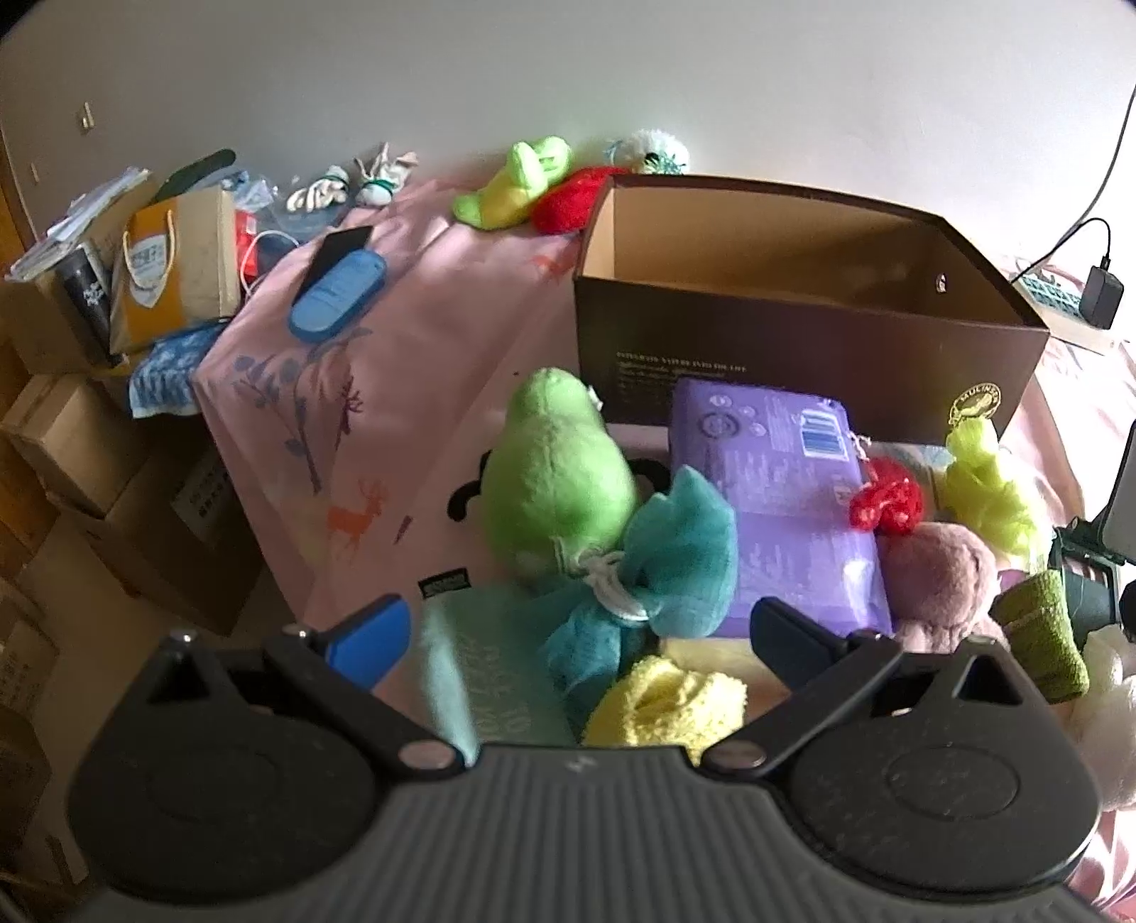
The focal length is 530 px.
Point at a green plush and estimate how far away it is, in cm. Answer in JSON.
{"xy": [561, 469], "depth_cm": 23.4}
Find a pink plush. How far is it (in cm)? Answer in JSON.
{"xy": [938, 583], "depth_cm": 19.0}
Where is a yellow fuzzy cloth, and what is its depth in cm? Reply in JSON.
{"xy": [668, 703], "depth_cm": 18.1}
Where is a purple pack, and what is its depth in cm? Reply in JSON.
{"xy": [782, 483], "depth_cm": 23.3}
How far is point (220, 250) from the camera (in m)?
0.533
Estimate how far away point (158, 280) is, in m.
0.508
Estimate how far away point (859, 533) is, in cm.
21.3
